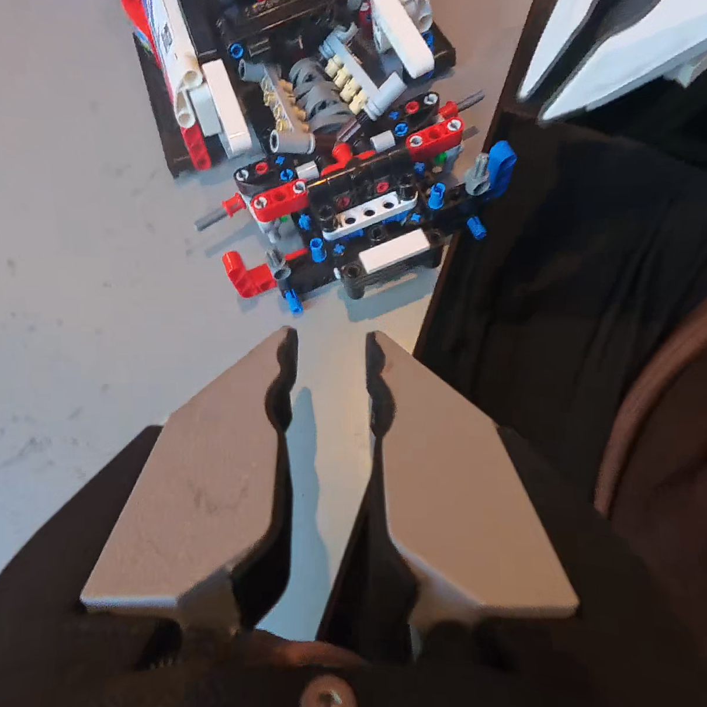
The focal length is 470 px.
1. Tell me whether pixel (183, 90) is closer to the camera than pixel (683, 89). (Y/N)
Y
2. At what distance from the camera does pixel (96, 103) appear? (in centimetres) Leave out the unit.
24.9
3. Give the depth of pixel (501, 152) relative to the camera. (in centimetres) Leave out the unit.
18.0
